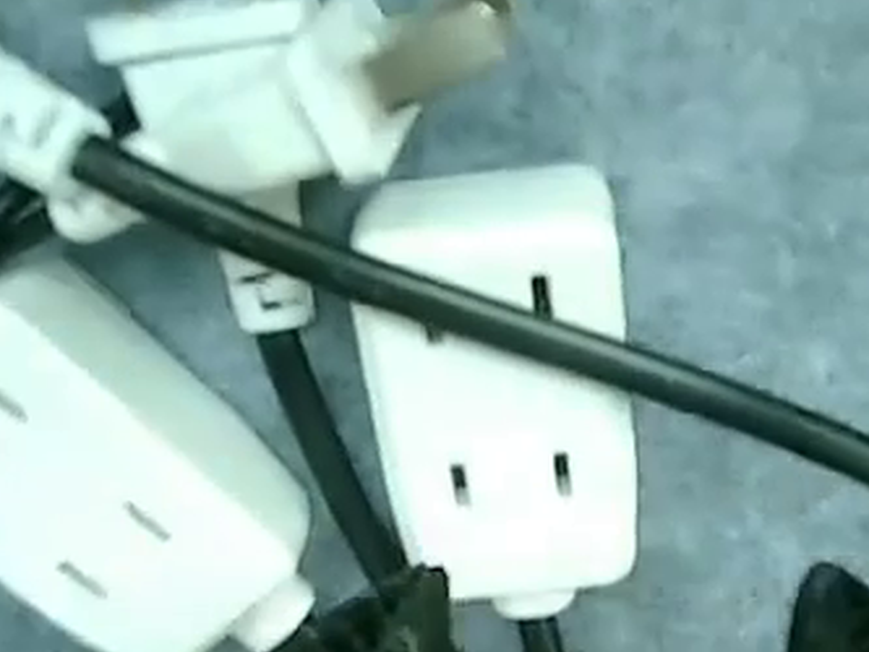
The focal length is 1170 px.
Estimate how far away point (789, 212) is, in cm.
14.7
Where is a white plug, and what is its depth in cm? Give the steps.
Pixel: (63, 452)
Opposite edges: (24, 598), (197, 379)
Span in the image = √((197 - 24)² + (598 - 379)²) = 279 px
Physical span ≈ 3.4 cm
Depth = focal length × physical span / span in the image = 1170 × 3.4 / 279 = 14.3 cm
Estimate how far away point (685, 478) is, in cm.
16.1
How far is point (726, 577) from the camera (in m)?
0.167
